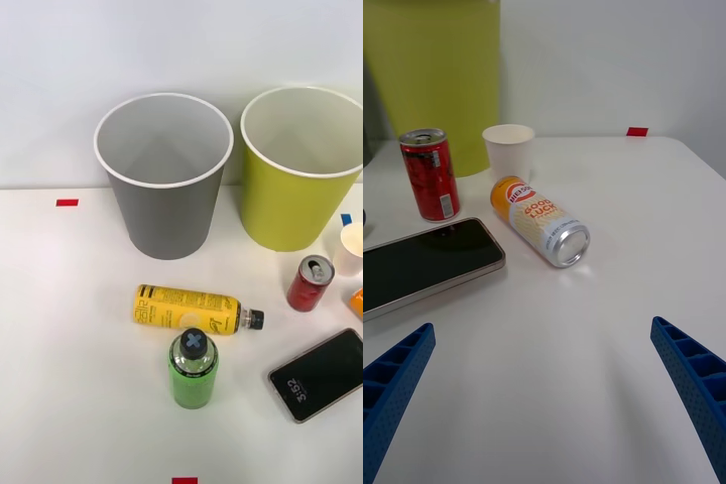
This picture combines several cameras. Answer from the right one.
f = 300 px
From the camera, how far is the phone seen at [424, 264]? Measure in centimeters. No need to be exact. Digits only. 27
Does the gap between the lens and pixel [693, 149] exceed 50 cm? yes
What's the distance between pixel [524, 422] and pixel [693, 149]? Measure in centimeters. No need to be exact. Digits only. 67
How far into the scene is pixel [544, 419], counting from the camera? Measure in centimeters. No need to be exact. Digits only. 21
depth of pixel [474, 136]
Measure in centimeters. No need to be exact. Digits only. 45
